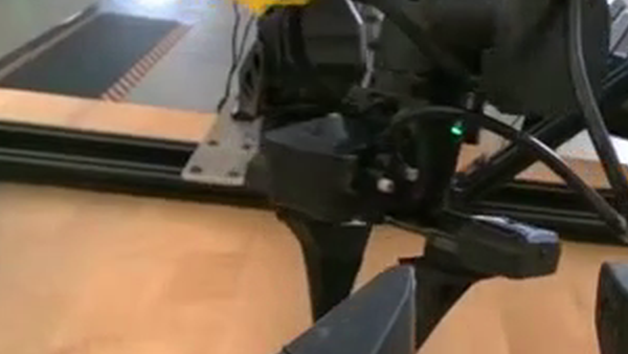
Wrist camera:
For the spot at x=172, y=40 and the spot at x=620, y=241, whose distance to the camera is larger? spot at x=172, y=40
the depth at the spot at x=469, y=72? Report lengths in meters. 0.29
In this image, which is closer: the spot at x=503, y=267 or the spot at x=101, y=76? spot at x=503, y=267
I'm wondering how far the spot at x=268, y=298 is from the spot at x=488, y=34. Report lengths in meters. 0.26
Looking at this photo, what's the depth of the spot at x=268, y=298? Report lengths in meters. 0.47
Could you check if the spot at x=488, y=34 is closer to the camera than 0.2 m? no
